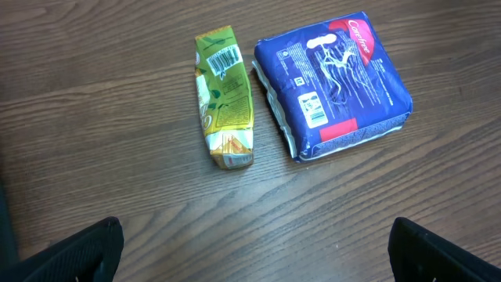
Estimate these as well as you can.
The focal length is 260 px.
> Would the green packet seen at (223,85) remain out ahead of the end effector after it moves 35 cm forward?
no
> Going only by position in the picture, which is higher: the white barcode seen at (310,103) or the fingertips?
the white barcode seen at (310,103)
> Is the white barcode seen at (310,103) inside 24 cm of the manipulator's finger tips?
yes
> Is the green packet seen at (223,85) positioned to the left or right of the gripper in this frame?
left
